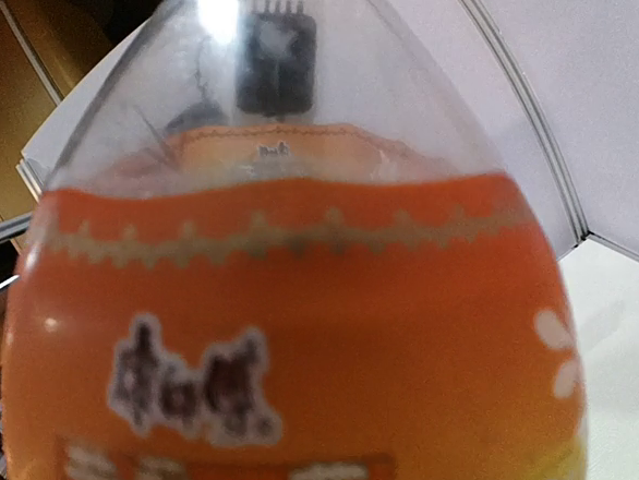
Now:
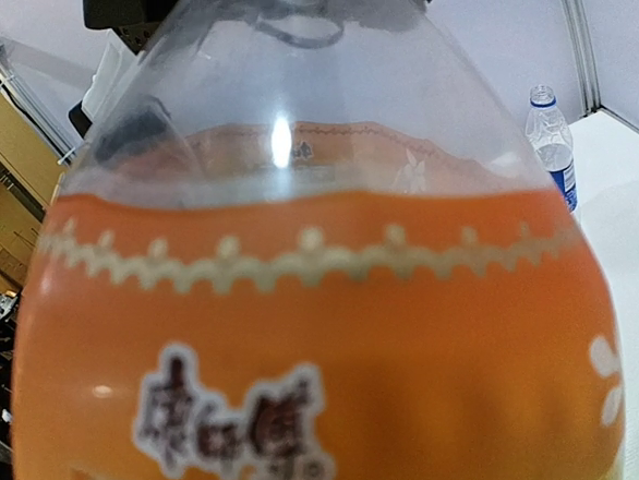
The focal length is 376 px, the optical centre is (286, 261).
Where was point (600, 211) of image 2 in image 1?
[591, 334]
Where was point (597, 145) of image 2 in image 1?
[588, 272]
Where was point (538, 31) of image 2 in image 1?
[529, 178]
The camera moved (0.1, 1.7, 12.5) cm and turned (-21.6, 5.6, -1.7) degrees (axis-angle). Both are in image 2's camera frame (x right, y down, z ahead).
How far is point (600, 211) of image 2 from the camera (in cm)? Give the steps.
Same point in image 1: (591, 334)
Lens distortion: too large to triangulate
Depth ≈ 41.1 cm
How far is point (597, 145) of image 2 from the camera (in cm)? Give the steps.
Same point in image 1: (588, 272)
Lens distortion: too large to triangulate
Depth ≈ 47.6 cm
